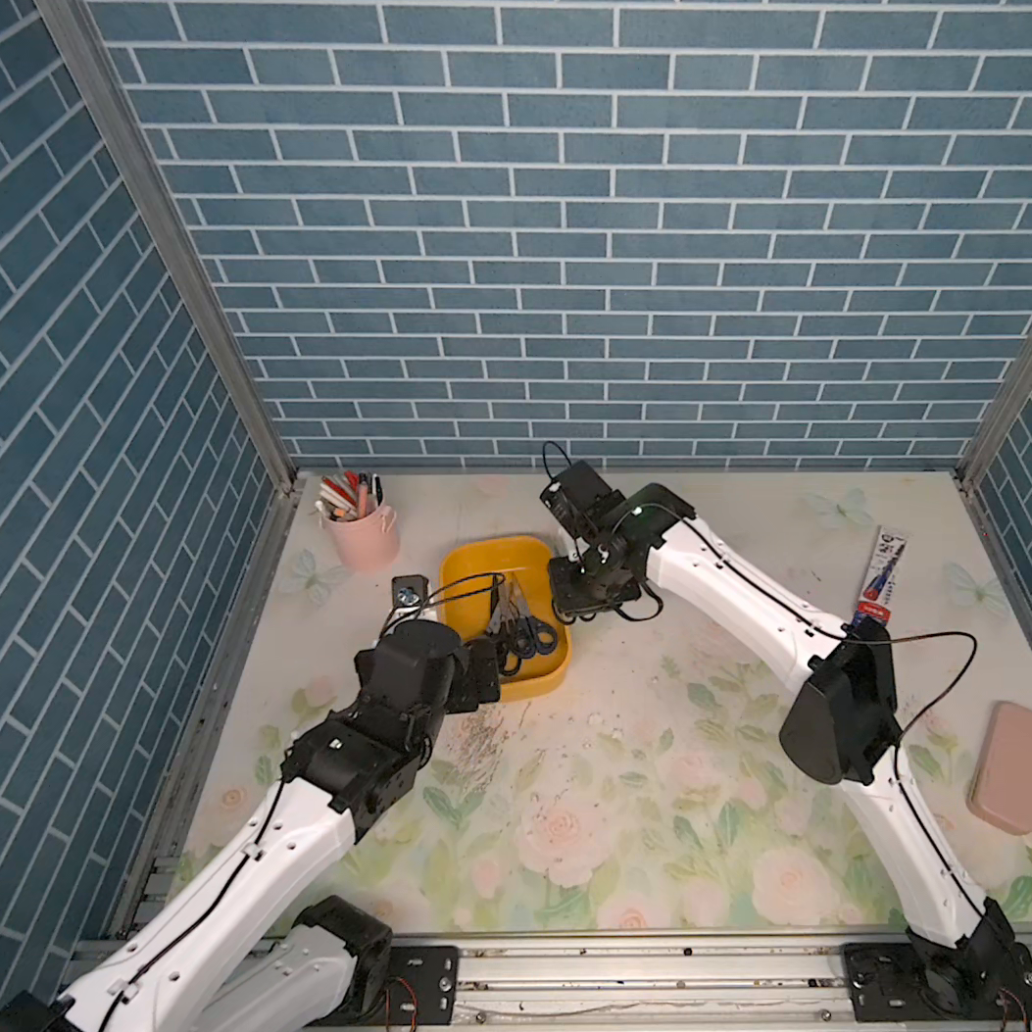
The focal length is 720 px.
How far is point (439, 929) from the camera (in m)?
0.790
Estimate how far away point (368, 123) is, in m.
0.839
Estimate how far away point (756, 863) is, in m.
0.836
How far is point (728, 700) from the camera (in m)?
0.969
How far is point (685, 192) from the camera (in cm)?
90.1
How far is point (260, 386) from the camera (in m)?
1.126
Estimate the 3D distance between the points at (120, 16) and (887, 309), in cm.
98.3
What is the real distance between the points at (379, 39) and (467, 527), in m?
0.647
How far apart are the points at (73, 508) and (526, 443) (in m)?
0.645
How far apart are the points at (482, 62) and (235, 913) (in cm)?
83.7
